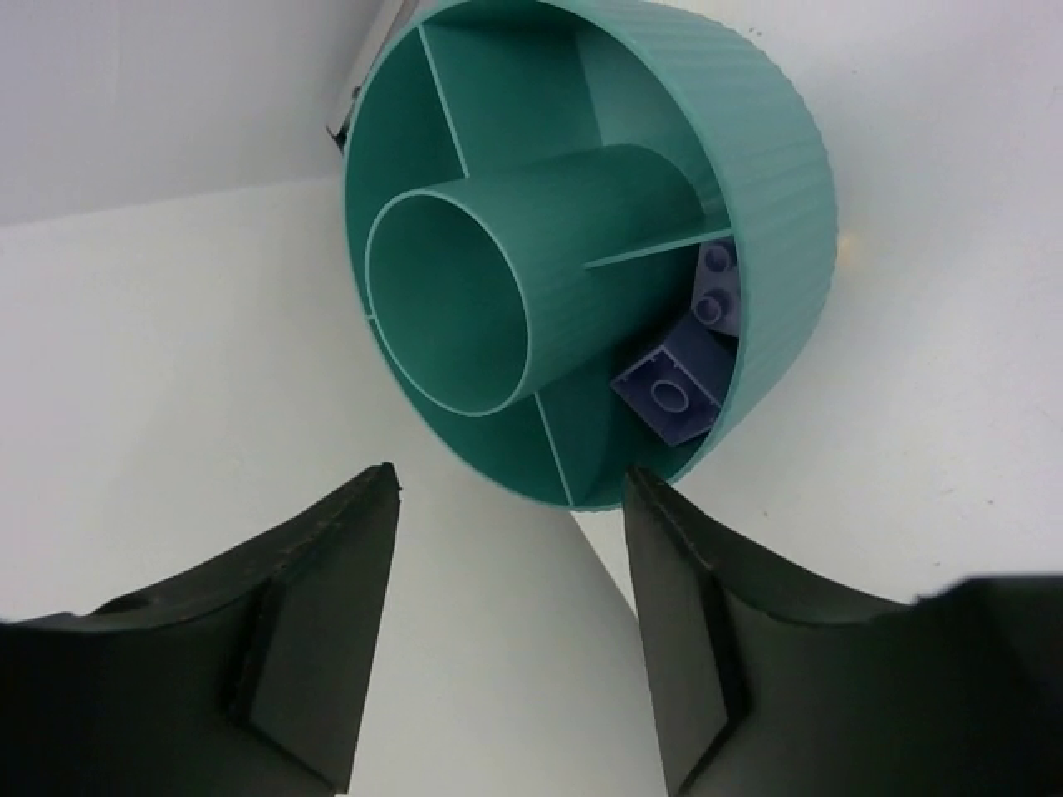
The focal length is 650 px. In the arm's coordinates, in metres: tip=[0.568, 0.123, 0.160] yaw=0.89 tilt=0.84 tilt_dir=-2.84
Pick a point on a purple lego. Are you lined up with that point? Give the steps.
Purple lego: pixel (676, 386)
Where the gripper would land, going straight down: (685, 379)
Gap right in the picture ≈ -0.003 m
Gap up in the picture ≈ -0.004 m
Picture right, in the arm's axes = (cos(yaw), sin(yaw)) = (cos(0.89), sin(0.89)) = (0.629, 0.777)
Picture up, in the arm's axes = (-sin(yaw), cos(yaw)) = (-0.777, 0.629)
Move = gap right × picture right + gap up × picture up = -0.003 × (0.629, 0.777) + (-0.004) × (-0.777, 0.629) = (0.001, -0.005) m
Goal = tip + move = (0.568, 0.123) + (0.001, -0.005) = (0.569, 0.118) m
Distance to move = √(0.001² + (-0.005)²) = 0.005 m
Lined up (within 0.02 m)? 0.005 < 0.02, so yes
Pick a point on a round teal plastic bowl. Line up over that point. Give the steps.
Round teal plastic bowl: pixel (548, 153)
Where the gripper would land, going straight down: (685, 379)
Gap right in the picture ≈ -0.053 m
Gap up in the picture ≈ 0.062 m
Picture right, in the arm's axes = (cos(yaw), sin(yaw)) = (cos(0.89), sin(0.89)) = (0.629, 0.777)
Picture up, in the arm's axes = (-sin(yaw), cos(yaw)) = (-0.777, 0.629)
Move = gap right × picture right + gap up × picture up = -0.053 × (0.629, 0.777) + 0.062 × (-0.777, 0.629) = (-0.082, -0.002) m
Goal = tip + move = (0.568, 0.123) + (-0.082, -0.002) = (0.486, 0.121) m
Distance to move = √((-0.082)² + (-0.002)²) = 0.082 m
Lined up before moving (within 0.02 m)? 0.082 ≥ 0.02, so no
